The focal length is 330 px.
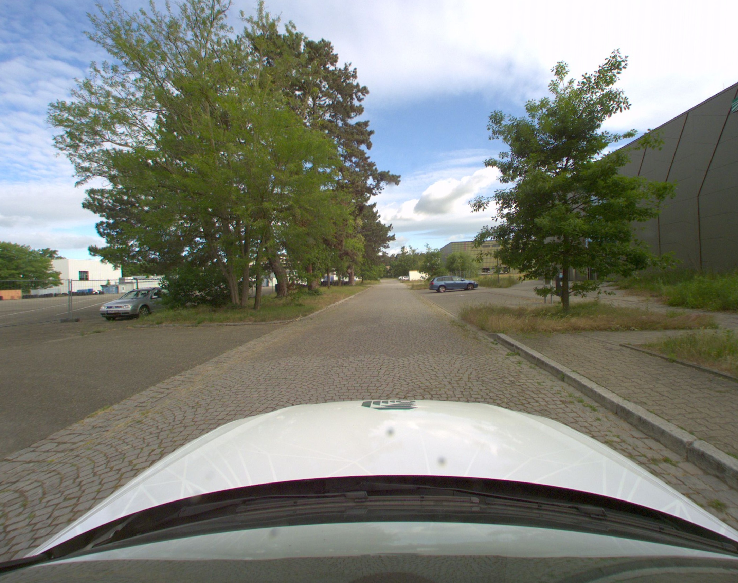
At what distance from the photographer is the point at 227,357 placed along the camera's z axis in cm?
768

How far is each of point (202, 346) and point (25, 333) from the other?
1003 cm

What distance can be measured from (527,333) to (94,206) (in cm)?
1913

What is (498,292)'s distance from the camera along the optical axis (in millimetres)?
24225

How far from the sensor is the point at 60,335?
498 inches

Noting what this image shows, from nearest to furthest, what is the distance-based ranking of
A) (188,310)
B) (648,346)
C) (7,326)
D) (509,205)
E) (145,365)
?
(648,346) → (145,365) → (509,205) → (188,310) → (7,326)

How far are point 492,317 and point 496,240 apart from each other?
2.59m

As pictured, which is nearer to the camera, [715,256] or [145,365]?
[145,365]

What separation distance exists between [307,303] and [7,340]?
39.5 feet

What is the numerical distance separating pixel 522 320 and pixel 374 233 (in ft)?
127

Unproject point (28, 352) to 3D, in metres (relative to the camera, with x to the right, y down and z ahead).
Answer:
(-8.91, 1.57, 9.19)

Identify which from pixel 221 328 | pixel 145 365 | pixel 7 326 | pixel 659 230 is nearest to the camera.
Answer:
pixel 145 365

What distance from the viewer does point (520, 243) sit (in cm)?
1036

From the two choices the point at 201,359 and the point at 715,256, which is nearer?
the point at 201,359

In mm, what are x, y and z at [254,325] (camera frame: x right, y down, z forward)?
(-4286, 1258, 12798)

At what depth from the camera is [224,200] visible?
1123 centimetres

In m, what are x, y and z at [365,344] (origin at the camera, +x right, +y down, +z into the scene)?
(-0.06, 1.19, 7.64)

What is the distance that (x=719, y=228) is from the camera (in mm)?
16462

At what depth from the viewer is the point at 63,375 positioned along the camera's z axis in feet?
21.4

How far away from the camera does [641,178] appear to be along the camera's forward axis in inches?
298

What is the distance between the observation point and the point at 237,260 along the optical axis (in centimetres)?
1330

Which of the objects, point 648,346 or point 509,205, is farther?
point 509,205

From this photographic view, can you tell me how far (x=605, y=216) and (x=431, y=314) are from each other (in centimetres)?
696
